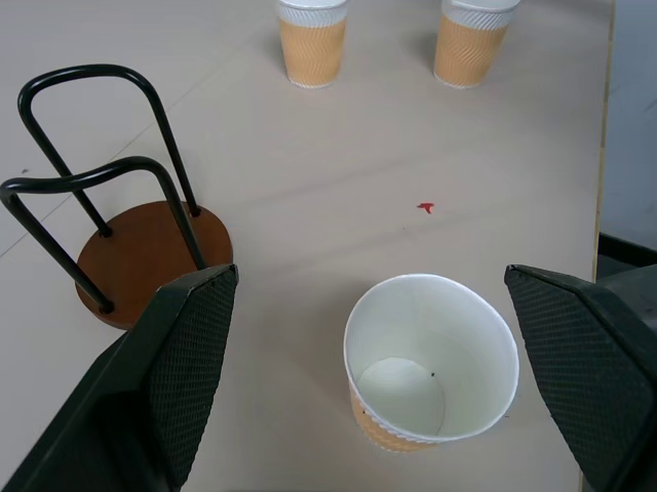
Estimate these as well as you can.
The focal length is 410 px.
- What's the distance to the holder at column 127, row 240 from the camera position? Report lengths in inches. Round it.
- 12in.
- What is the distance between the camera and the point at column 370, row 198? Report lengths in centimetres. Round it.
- Looks like 33cm.
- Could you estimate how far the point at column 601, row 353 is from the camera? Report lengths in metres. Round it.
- Around 0.07m.
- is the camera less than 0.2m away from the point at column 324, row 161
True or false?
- false
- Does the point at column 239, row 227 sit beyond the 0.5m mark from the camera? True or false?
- false
